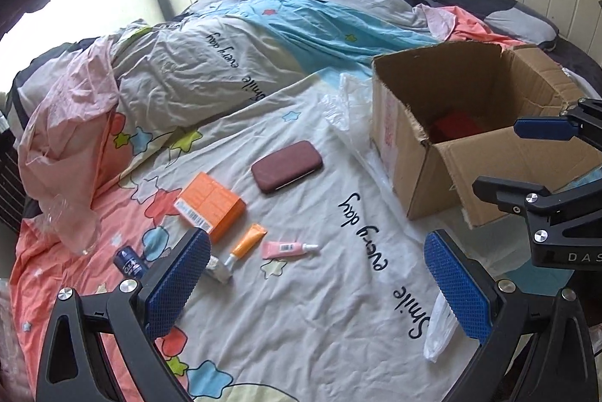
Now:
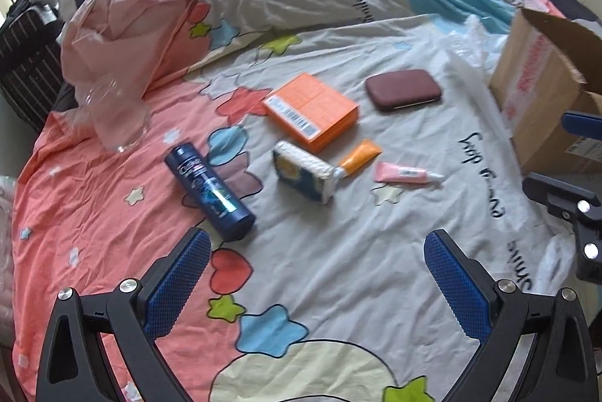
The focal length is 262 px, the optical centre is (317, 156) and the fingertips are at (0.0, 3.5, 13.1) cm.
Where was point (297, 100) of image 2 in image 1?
[196, 200]
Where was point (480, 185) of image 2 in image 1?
[358, 245]
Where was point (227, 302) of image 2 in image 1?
[175, 361]
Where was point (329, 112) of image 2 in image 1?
[219, 208]
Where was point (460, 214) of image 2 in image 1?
[339, 275]
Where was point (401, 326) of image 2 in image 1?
[300, 370]
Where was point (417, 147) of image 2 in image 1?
[298, 221]
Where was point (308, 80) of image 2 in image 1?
[204, 180]
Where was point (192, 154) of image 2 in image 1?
[132, 256]
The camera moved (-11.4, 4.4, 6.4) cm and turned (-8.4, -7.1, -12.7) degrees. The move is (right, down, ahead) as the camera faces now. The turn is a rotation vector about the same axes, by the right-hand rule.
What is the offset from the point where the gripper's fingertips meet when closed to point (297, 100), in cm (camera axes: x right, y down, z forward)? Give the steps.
Match in image 1: (196, 200)
Lens distortion: too large to triangulate
Estimated depth ≈ 31.1 cm
Right of the camera = (x − centre x) × depth ÷ focal length = (297 − 317) × 31.1 ÷ 262 = -2.4 cm
Down from the camera = (y − centre y) × depth ÷ focal length = (100 − 156) × 31.1 ÷ 262 = -6.6 cm
From the fingertips = (right, down, depth) − fingertips = (-2.4, -6.6, 31.1) − (0.0, 3.5, 13.1) = (-2.4, -10.1, 18.0) cm
If I closed now, would that point be between the fingertips? no
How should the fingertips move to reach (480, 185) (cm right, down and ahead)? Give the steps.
Match in image 1: (358, 245)
Lens distortion: too large to triangulate
Estimated depth ≈ 24.8 cm
Right of the camera ≈ 18.2 cm
Down from the camera ≈ 3.2 cm
From the fingertips = (right, down, depth) − fingertips = (18.2, 3.2, 24.8) − (0.0, 3.5, 13.1) = (18.2, -0.3, 11.7) cm
If I closed now, would that point be between the fingertips? no
